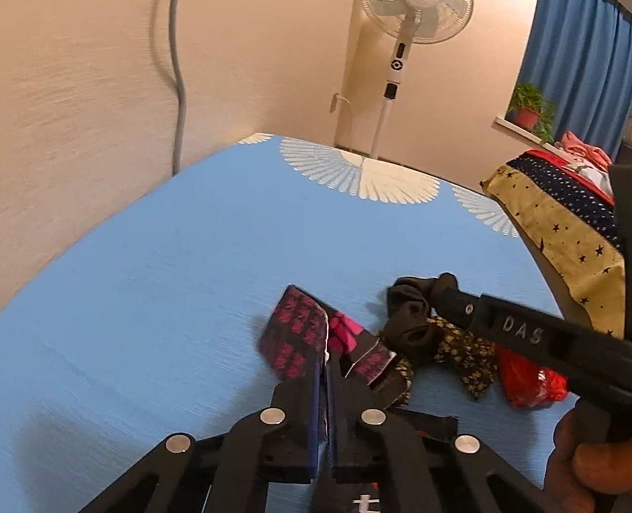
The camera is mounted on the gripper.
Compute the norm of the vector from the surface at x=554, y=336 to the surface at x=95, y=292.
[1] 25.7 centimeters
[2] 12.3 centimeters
1
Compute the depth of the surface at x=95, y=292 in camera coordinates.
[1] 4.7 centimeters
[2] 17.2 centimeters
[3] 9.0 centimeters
2
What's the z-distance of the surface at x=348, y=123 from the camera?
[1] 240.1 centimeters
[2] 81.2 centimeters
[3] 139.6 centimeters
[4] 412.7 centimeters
3
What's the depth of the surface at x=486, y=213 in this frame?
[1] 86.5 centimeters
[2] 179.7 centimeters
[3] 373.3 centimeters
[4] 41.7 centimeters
4
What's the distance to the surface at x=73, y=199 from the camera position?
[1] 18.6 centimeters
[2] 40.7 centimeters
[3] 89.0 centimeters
1
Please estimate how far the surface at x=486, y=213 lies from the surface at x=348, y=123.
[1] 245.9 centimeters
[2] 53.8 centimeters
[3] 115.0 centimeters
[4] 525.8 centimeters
3
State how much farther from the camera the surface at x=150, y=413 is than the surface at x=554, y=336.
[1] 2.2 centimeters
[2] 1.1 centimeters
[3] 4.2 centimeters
3
